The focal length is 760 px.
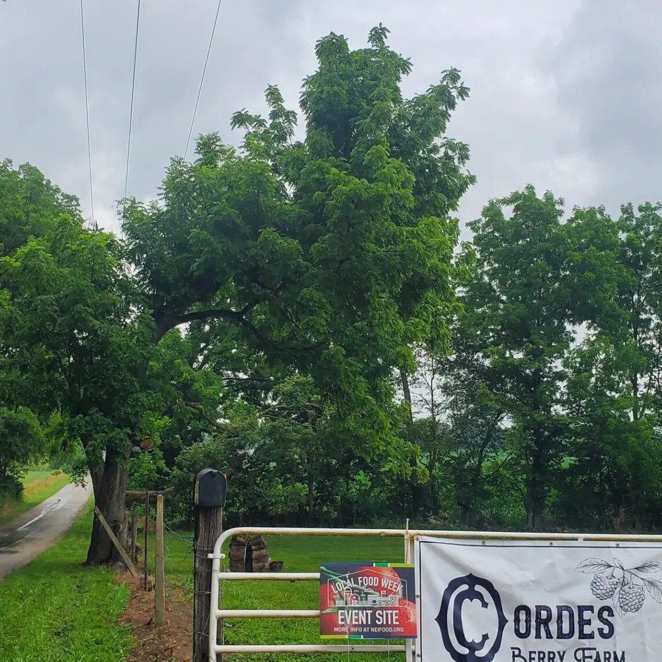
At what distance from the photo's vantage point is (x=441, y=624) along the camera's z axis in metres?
5.51

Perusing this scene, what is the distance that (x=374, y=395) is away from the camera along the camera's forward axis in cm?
2094

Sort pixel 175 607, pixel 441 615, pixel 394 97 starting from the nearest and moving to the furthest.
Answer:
pixel 441 615 → pixel 175 607 → pixel 394 97

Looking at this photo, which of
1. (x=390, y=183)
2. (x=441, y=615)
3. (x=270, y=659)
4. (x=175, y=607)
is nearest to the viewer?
(x=441, y=615)

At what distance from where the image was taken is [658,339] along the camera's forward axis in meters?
42.3

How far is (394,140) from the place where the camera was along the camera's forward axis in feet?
71.2

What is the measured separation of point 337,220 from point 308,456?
17776 millimetres

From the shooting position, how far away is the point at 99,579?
15451mm

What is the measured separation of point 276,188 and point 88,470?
9814 millimetres

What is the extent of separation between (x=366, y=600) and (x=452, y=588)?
0.63m

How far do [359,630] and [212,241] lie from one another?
13.0 meters

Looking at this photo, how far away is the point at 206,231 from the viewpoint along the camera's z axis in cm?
1759

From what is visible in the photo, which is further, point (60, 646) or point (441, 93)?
point (441, 93)

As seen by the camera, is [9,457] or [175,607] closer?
[175,607]

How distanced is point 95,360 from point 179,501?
19.2 metres

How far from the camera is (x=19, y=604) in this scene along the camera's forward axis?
40.0ft

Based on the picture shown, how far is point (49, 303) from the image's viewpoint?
16.5m

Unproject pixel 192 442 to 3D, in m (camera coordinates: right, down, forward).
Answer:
(-6.83, 5.48, 37.85)

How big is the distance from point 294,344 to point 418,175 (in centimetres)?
691

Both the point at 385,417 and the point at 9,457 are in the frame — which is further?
the point at 9,457

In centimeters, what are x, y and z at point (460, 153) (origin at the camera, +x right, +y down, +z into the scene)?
(398, -546, 2323)

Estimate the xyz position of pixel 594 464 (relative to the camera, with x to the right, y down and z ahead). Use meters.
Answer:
(13.49, 6.84, 38.79)

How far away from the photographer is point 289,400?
31150mm
